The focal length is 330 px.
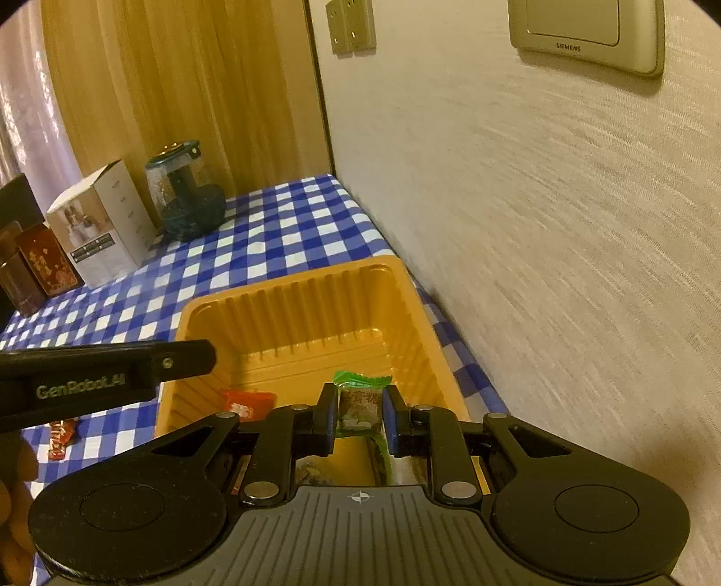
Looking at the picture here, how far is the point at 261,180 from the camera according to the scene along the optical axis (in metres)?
0.616

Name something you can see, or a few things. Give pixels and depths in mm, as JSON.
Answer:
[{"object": "green snack packet", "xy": [360, 404], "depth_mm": 133}]

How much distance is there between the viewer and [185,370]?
13.6 centimetres

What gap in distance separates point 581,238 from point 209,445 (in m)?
0.170

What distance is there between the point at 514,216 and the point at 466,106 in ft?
0.262

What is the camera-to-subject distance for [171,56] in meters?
0.389

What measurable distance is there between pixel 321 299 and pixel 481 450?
24.3cm

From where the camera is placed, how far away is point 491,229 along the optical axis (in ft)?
0.692

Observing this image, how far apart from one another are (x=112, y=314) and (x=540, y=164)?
55.3cm

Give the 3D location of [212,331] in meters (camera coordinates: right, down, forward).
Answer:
(-0.141, 0.019, 0.303)

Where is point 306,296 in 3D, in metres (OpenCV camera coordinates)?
(-0.049, -0.014, 0.306)

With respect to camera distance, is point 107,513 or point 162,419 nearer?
point 107,513

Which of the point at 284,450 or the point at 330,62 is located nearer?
the point at 284,450

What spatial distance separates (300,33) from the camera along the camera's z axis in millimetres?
440

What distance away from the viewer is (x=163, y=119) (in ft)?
1.516

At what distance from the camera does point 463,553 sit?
0.133 ft

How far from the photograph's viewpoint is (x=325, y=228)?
1.589ft

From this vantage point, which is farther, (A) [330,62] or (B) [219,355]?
(A) [330,62]
